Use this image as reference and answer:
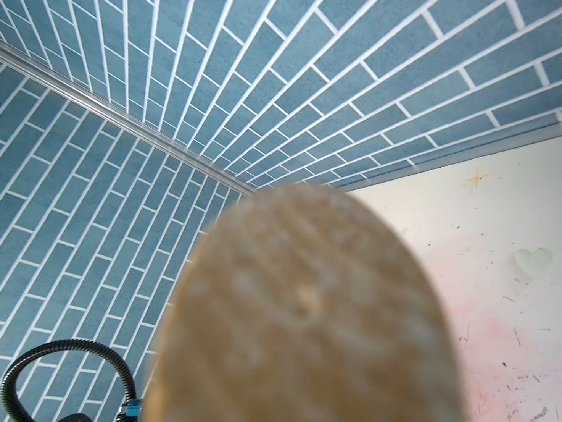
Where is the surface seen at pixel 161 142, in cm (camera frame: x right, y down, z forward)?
(-34.9, -18.7, 81.7)

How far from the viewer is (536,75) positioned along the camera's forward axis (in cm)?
27.5

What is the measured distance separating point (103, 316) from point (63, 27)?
0.613 meters

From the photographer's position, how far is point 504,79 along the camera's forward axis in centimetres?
29.4

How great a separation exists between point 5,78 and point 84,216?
334 millimetres

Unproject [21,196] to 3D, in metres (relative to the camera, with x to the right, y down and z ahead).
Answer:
(-0.611, -0.030, 0.681)

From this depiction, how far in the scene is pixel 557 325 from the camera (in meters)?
0.223

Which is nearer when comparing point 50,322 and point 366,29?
point 366,29

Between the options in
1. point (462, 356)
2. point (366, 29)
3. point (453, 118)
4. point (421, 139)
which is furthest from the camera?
point (421, 139)

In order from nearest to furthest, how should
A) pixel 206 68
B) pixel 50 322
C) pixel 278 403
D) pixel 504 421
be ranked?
pixel 278 403
pixel 504 421
pixel 206 68
pixel 50 322

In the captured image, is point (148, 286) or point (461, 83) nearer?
point (461, 83)

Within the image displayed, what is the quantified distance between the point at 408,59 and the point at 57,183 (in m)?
0.829

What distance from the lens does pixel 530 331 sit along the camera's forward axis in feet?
0.782

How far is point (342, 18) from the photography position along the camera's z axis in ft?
1.037

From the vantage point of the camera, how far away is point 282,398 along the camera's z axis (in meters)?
0.089

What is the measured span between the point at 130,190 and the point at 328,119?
0.607 metres

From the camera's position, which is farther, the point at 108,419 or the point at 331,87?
the point at 108,419

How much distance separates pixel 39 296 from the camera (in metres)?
0.673

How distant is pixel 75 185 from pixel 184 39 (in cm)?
50.6

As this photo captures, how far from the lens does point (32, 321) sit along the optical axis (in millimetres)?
663

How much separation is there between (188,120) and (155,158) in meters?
0.210

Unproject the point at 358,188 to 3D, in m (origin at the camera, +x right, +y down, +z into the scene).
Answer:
(0.186, -0.047, 0.591)

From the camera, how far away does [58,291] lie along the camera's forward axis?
68.9 centimetres
